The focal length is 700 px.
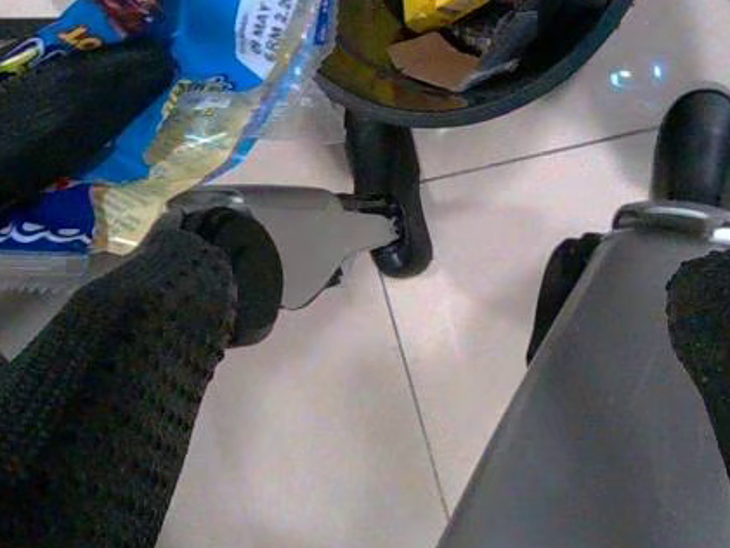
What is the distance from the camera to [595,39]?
34.3 cm

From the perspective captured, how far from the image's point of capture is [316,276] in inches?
19.63

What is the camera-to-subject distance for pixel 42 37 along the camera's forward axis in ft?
0.639

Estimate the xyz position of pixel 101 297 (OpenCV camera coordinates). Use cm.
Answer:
(-2.9, 0.2, 8.0)

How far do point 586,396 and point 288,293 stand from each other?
0.318 m

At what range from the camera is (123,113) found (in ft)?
0.645

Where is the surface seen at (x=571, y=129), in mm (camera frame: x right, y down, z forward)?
(185, -129, 603)

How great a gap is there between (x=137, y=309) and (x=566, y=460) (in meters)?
0.101

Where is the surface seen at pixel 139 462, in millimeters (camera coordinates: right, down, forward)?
(-23, 19, 75)

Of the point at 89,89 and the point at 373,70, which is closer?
the point at 89,89

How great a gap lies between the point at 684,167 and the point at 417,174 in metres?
0.242

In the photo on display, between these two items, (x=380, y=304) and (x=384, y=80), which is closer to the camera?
(x=384, y=80)

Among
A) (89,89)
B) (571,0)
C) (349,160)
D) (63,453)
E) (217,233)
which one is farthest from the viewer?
(349,160)

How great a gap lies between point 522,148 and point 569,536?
530 millimetres

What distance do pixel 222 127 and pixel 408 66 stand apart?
0.317 m

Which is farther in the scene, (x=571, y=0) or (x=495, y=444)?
(x=571, y=0)

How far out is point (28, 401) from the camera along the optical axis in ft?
0.214

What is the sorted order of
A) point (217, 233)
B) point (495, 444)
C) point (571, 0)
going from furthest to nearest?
point (571, 0), point (217, 233), point (495, 444)

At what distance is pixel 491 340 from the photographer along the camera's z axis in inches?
27.60

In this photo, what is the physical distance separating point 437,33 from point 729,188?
0.875ft

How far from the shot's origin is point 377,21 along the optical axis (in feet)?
1.784

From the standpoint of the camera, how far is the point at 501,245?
66.4 cm

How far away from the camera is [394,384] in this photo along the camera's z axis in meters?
0.758
